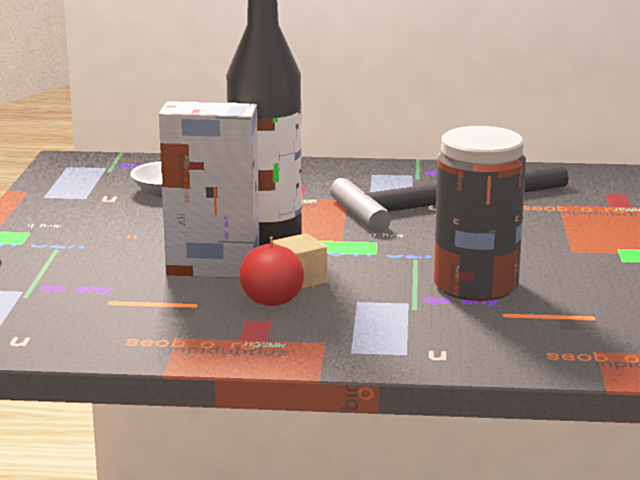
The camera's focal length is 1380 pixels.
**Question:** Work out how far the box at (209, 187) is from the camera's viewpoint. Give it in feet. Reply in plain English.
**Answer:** The distance between the lens and the box at (209, 187) is 4.4 feet.

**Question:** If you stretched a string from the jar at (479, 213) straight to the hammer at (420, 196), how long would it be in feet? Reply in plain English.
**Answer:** A straight line from the jar at (479, 213) to the hammer at (420, 196) would be 0.9 feet long.

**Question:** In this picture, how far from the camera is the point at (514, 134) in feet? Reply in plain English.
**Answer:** The point at (514, 134) sits 4.3 feet from the camera.

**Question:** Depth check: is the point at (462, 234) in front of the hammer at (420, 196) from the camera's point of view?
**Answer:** yes

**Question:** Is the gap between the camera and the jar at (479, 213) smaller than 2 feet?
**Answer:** no

